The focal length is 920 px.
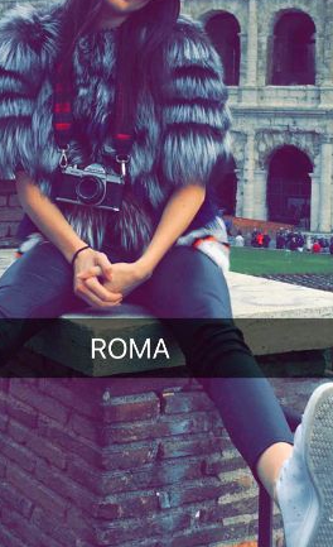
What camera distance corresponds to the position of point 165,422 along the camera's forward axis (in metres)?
2.92

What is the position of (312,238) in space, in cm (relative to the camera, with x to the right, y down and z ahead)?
(495, -122, 3136)

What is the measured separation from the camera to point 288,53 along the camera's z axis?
3664 cm

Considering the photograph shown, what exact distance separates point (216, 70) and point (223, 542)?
1547 millimetres

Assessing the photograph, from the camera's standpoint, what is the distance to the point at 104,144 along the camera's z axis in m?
2.86

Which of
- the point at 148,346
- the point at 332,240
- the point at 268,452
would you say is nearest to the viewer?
the point at 268,452

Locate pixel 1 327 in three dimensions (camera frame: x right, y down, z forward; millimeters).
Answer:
(-461, 151, 2568)

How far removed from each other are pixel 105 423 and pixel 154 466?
25 cm

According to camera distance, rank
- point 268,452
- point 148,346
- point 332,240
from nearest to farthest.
point 268,452
point 148,346
point 332,240

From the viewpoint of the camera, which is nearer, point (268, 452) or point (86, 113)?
point (268, 452)

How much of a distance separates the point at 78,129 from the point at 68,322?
0.64 meters

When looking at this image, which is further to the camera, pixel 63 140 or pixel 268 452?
pixel 63 140

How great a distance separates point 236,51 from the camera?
36.7 metres

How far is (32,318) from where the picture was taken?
2643mm

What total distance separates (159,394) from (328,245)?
27684mm

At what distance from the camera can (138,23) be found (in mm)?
2950

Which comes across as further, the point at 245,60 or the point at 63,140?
the point at 245,60

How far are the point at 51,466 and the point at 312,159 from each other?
101 feet

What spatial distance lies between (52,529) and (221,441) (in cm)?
62

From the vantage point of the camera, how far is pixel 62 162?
112 inches

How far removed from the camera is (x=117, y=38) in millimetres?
2946

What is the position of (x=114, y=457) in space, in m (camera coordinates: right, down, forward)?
(-0.16, 0.55, 2.80)

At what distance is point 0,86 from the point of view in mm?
2848
